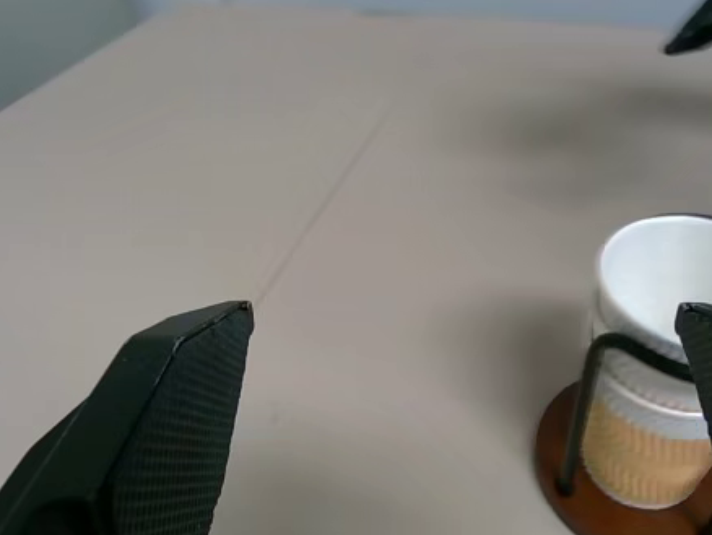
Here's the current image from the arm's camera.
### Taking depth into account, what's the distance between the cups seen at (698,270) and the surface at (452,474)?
14.9 cm

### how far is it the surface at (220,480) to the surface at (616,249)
20.7 cm

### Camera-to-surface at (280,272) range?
43.7 cm

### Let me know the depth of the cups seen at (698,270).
25.4 cm

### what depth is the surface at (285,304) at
41.3 cm

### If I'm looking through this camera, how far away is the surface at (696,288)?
25.4 cm

